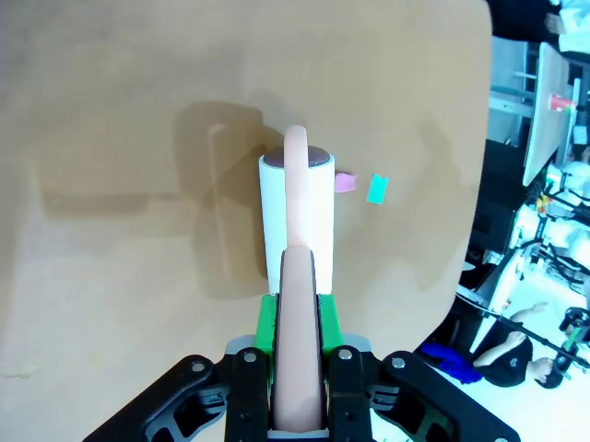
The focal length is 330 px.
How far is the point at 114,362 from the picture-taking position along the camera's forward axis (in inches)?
7.16

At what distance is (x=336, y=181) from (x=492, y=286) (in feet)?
5.806

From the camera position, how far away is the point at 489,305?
140.1cm

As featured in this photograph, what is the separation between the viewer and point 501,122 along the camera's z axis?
2359mm

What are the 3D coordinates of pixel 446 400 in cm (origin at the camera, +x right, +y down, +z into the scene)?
(4.5, 5.1, 8.2)

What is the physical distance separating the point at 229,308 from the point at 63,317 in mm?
114

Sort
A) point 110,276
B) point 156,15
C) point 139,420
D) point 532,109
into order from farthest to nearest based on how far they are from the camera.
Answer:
point 532,109 → point 110,276 → point 156,15 → point 139,420

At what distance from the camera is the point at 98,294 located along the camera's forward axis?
163mm

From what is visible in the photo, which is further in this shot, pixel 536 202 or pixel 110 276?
pixel 536 202

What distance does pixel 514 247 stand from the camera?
1.336 meters

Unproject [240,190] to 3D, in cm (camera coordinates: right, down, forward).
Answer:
(-3.3, -2.2, 20.3)

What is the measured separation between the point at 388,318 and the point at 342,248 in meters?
0.180

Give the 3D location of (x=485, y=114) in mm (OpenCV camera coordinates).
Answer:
(282, -165, 421)

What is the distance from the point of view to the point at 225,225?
8.05 inches

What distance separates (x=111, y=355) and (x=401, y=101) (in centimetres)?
30.4

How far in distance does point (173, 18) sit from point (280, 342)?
0.516ft

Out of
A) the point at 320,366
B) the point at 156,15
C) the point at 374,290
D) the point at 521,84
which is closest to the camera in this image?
the point at 320,366

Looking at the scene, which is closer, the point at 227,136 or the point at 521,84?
the point at 227,136

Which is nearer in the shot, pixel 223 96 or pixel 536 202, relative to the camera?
pixel 223 96

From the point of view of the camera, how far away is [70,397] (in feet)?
0.539

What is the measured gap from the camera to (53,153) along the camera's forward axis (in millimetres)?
125

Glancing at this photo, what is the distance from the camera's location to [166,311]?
0.197 m

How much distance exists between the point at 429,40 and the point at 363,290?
267 mm
